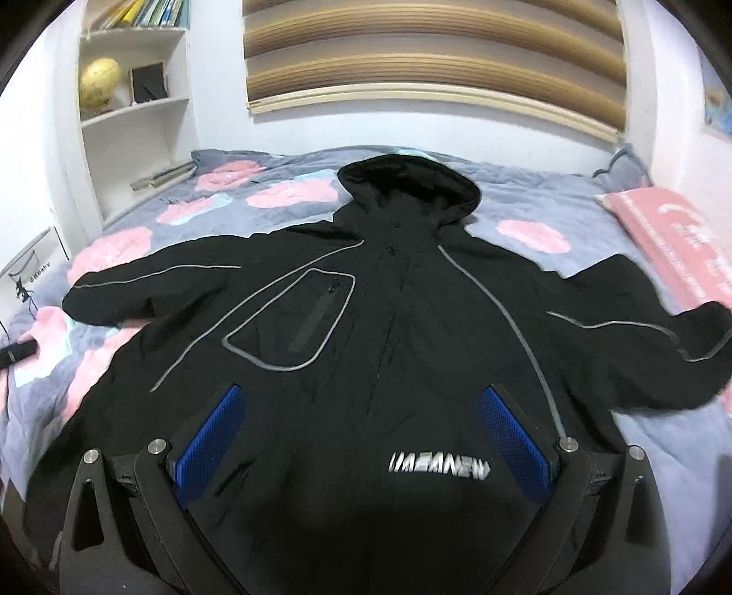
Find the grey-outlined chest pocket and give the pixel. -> (298,320)
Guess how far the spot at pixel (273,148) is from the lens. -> 94.9 centimeters.
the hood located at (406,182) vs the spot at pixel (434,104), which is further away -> The spot at pixel (434,104).
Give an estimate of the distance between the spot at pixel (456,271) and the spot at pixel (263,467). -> 32.4 centimeters.
